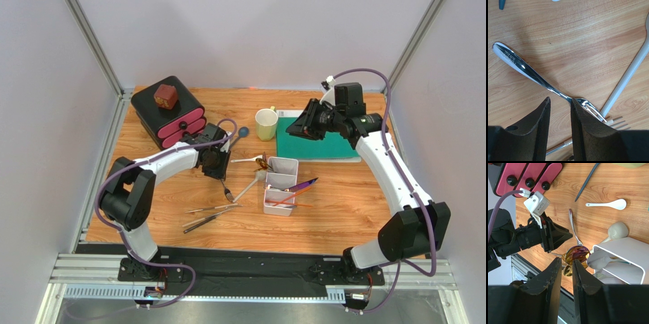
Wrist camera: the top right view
[request] I'd like to know the distance between the surface at (618, 71) and the silver fork at (526, 71).
[reply] 11.1 cm.
[request] Distance from camera to the silver fork at (526, 71): does it exceed 30 cm? Yes or no?
[reply] No.
[request] Looking at this photo, what's the depth of the surface at (592, 129)?
[reply] 7.3 cm.
[request] Depth to the surface at (531, 113), please.
[reply] 9.8 cm.
[request] Is the surface at (590, 126) nearer the camera than the surface at (618, 71), or is it the reverse?
[reply] The surface at (590, 126).
